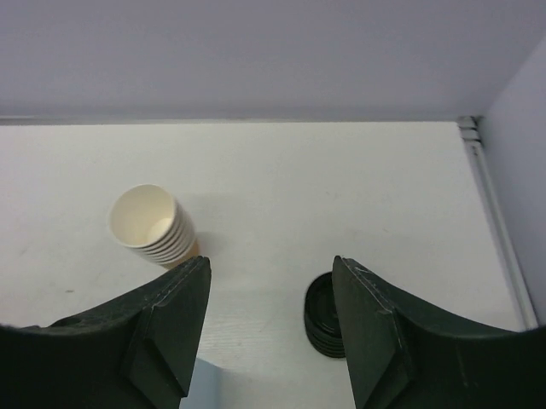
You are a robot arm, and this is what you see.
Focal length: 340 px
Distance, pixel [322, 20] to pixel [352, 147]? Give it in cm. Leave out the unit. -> 24.5
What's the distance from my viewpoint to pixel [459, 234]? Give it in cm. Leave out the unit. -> 57.3
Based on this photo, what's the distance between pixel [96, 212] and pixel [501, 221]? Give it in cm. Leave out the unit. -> 73.0
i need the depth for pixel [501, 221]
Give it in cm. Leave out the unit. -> 58.5
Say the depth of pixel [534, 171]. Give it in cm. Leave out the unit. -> 56.3
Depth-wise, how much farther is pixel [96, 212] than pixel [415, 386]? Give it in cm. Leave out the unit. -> 55.3
